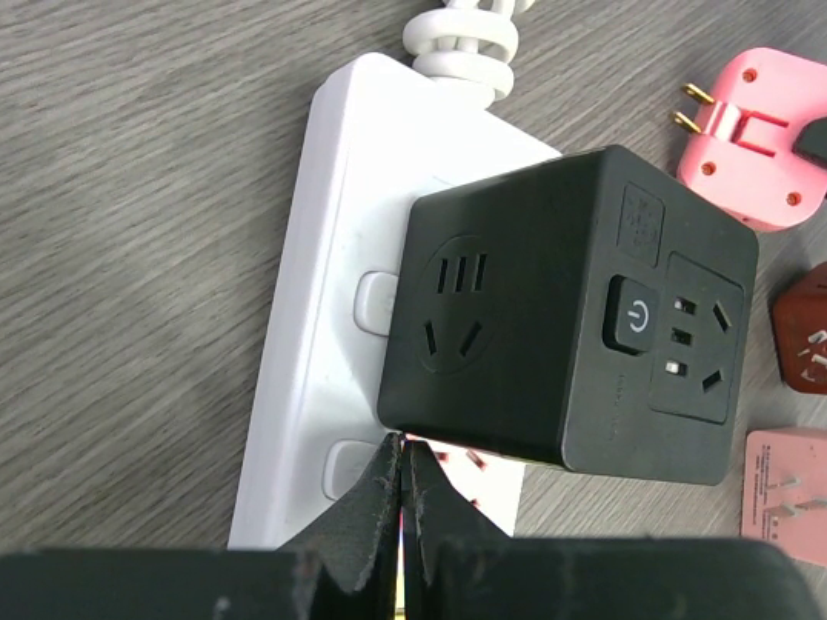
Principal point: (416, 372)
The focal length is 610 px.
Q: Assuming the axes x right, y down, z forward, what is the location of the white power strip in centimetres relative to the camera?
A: (-2.0, -2.2, 13.9)
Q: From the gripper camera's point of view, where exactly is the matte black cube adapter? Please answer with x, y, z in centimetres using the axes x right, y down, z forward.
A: (2.2, -1.4, 11.0)
